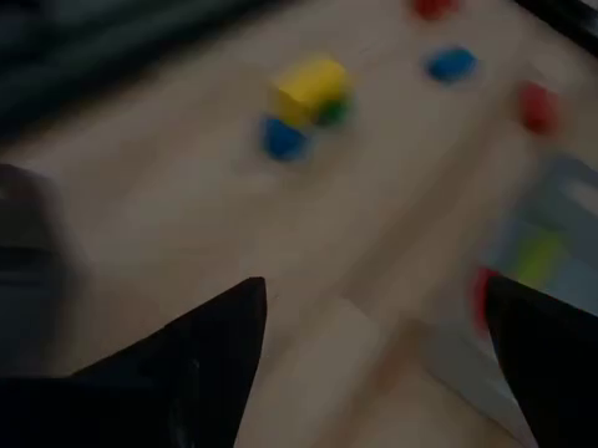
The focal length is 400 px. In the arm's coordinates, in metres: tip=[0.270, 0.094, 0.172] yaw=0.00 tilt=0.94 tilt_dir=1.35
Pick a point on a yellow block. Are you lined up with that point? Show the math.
Yellow block: at (315, 85)
Spot straight below the gripper: (278, 402)
Offset right in the image ≈ -0.001 m
Offset up in the image ≈ 0.218 m
Image right, in the arm's axes = (cos(yaw), sin(yaw)) = (cos(0.00), sin(0.00)) = (1.000, 0.000)
Image up, in the arm's axes = (-sin(yaw), cos(yaw)) = (0.000, 1.000)
Move = offset right × image right + offset up × image up = -0.001 × (1.000, 0.000) + 0.218 × (0.000, 1.000) = (-0.001, 0.218) m
Goal = tip + move = (0.270, 0.094) + (-0.001, 0.218) = (0.269, 0.312) m
Length of the move = √((-0.001)² + 0.218²) = 0.218 m
Lined up (within 0.02 m)? 0.218 ≥ 0.02, so no
